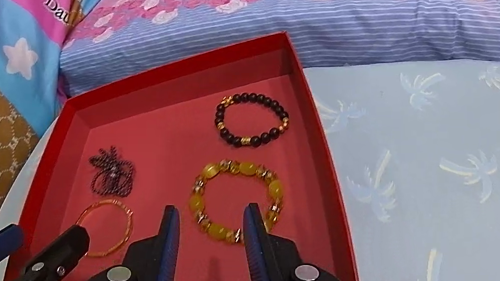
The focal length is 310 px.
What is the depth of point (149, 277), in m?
0.08
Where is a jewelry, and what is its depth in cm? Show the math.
Pixel: (245, 97)
Edge pixels: (214, 120), (288, 120)
Apparent size = 288 − 214 = 74 px
Physical size ≈ 6.4 cm
Distance = focal length × physical size ÷ apparent size = 310 × 6.4 ÷ 74 = 26.8 cm
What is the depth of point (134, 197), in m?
0.26
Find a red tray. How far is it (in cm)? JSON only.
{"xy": [156, 115], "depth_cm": 31.3}
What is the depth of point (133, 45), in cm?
37.4
